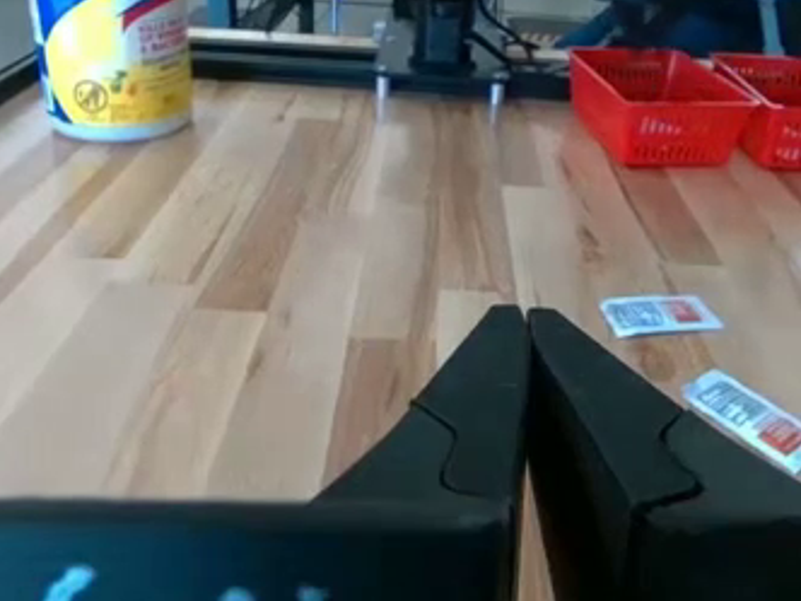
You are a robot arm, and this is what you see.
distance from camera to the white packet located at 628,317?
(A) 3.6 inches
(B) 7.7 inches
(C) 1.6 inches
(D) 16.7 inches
D
